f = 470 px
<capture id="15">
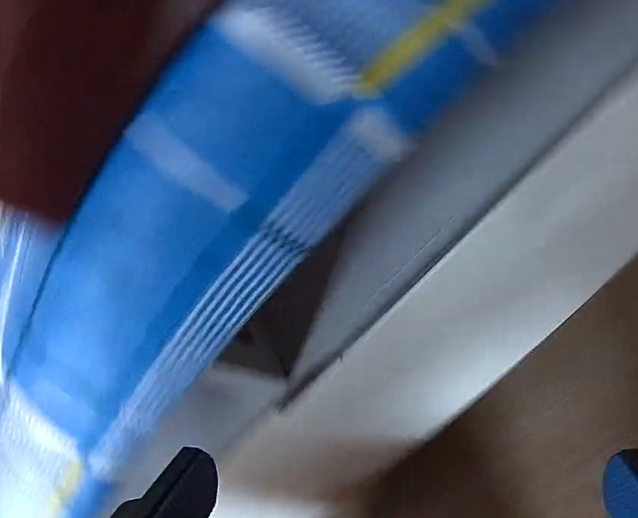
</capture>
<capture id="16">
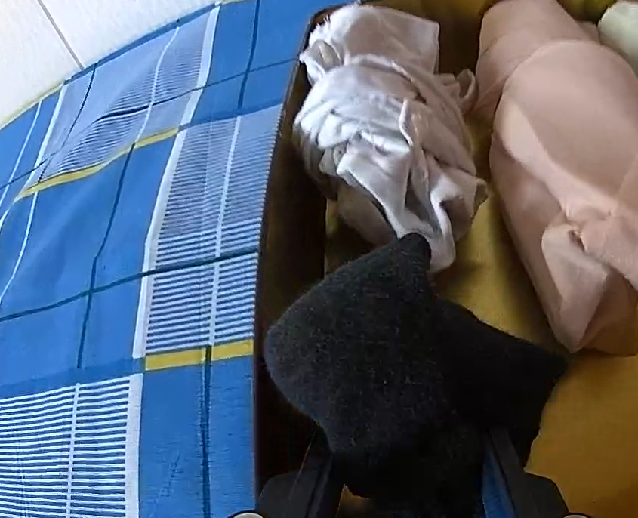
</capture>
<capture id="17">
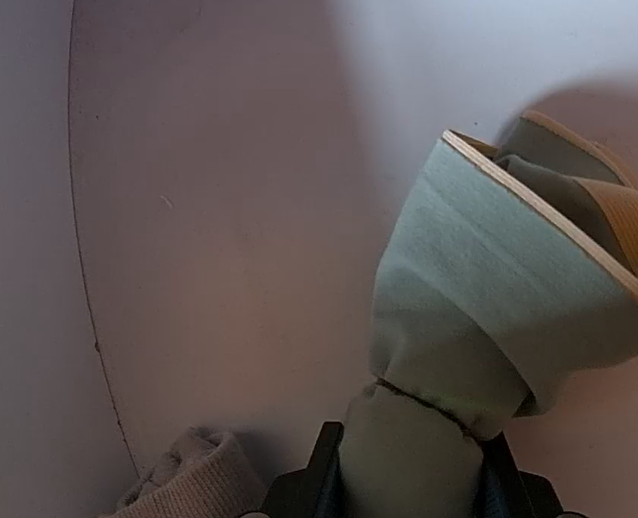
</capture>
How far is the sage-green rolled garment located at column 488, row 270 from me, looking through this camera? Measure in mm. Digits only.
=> 78
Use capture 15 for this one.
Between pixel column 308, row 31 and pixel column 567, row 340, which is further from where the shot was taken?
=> pixel column 567, row 340
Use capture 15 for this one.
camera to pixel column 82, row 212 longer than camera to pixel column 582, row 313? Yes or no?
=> No.
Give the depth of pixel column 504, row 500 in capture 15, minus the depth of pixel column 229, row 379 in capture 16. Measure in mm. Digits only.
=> 202
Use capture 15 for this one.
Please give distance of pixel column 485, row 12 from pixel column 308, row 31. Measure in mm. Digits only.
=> 46
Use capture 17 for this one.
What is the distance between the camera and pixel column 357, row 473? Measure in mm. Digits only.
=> 91
